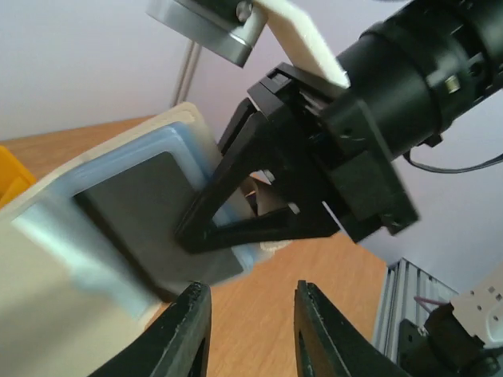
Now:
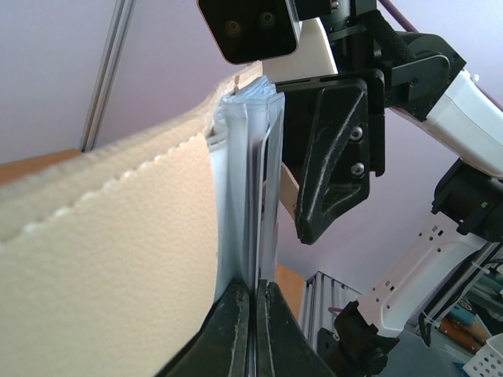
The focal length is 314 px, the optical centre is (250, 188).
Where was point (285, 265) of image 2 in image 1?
[365, 247]
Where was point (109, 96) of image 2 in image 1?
[198, 62]
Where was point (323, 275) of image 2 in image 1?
[408, 263]
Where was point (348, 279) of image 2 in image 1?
[436, 272]
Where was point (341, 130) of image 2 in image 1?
moved
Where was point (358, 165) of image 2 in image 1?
moved
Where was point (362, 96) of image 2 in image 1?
moved
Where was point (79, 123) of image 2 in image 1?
[169, 89]
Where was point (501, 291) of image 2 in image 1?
out of view
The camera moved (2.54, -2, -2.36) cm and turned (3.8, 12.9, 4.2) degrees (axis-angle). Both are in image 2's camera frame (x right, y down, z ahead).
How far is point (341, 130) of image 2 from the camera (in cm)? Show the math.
Same point in image 1: it moved, so can't triangulate
Depth by eye ~ 14.2 cm
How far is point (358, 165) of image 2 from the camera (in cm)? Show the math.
Same point in image 1: it moved, so can't triangulate
Depth by eye ~ 16.9 cm
